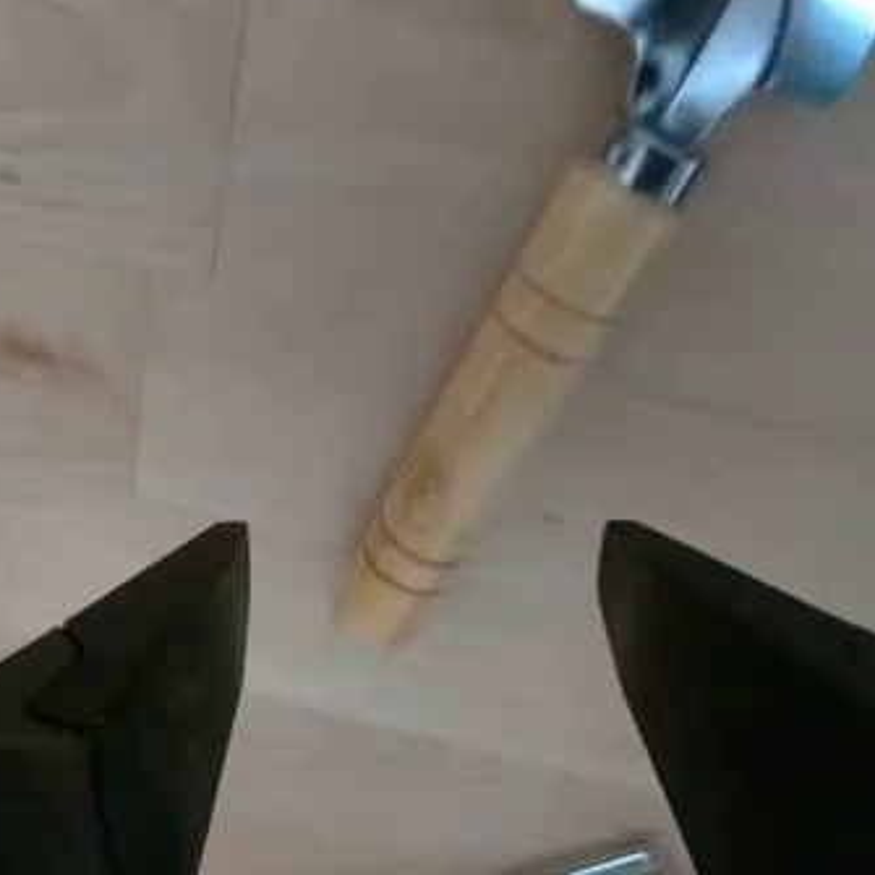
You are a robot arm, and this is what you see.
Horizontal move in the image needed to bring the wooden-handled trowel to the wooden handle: left.
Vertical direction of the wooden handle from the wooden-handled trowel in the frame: down
